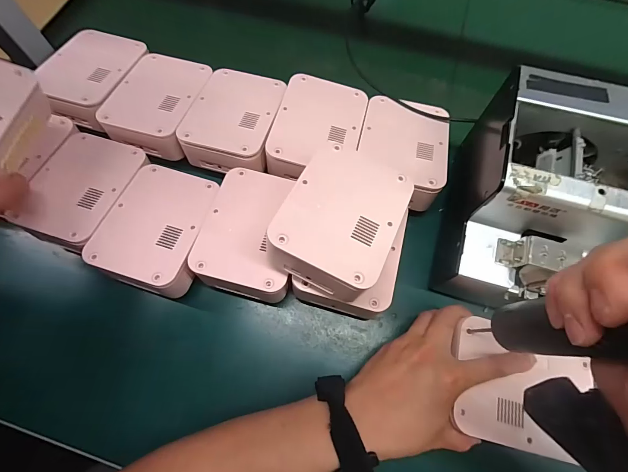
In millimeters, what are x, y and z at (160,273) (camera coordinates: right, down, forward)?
(-147, 36, 316)

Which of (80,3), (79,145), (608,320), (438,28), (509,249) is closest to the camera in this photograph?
(608,320)

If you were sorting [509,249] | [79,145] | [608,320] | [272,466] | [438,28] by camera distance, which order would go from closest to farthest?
[608,320] < [272,466] < [509,249] < [79,145] < [438,28]

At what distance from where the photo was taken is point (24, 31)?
0.435 meters

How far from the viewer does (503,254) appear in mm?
296

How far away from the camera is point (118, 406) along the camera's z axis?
0.514 meters

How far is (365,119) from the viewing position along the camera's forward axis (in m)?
0.386

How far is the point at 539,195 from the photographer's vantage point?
9.72 inches

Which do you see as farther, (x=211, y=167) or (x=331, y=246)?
(x=211, y=167)

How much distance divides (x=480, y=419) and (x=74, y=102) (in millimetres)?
522

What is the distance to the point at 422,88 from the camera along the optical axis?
478mm

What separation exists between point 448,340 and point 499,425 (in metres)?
0.076

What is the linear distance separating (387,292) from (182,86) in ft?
1.107

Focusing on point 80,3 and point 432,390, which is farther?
point 80,3

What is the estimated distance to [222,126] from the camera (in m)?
0.372

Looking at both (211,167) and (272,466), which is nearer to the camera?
(272,466)

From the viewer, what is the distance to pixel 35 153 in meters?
0.359

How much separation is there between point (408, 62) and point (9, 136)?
1.618 feet

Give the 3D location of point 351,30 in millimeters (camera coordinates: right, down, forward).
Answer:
(62, -337, 544)

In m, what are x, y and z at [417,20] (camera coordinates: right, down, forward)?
(0.209, -0.435, 0.666)

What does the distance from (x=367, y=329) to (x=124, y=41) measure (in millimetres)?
469

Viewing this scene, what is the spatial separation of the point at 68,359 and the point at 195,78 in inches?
15.31

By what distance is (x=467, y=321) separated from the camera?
0.298 meters
